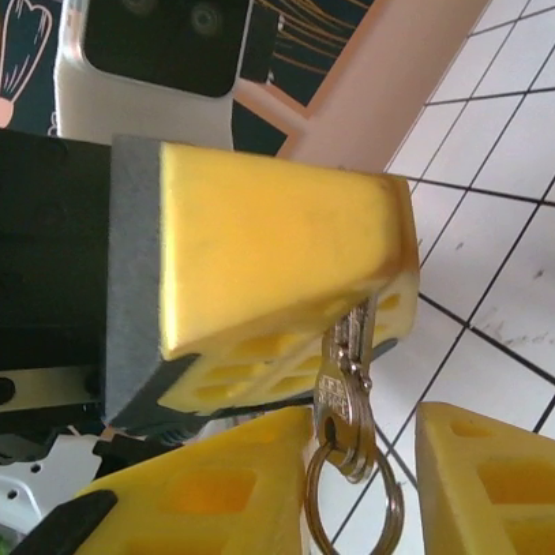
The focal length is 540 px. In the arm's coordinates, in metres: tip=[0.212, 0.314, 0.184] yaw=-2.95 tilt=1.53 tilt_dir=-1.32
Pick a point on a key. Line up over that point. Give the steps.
Key: pixel (347, 392)
Spot straight below the gripper: (363, 432)
Offset right in the picture: about 0.008 m (measured in the arm's xy plane; from this camera angle, the point appears left of the landing spot)
Offset up in the picture: about -0.003 m
Picture right, in the arm's axes = (cos(yaw), sin(yaw)) = (cos(-2.95), sin(-2.95)) = (-0.982, -0.190)
Picture up, in the arm's axes = (-sin(yaw), cos(yaw)) = (0.190, -0.982)
Move = offset right * picture right + offset up * picture up = 0.008 * (-0.982, -0.190) + (-0.003) * (0.190, -0.982) = (-0.008, 0.001) m
Goal = tip + move = (0.212, 0.314) + (-0.008, 0.001) = (0.204, 0.315) m
Distance to move = sqrt((-0.008)^2 + 0.001^2) = 0.008 m
Lined up already (within 0.02 m)? 0.008 < 0.02, so yes
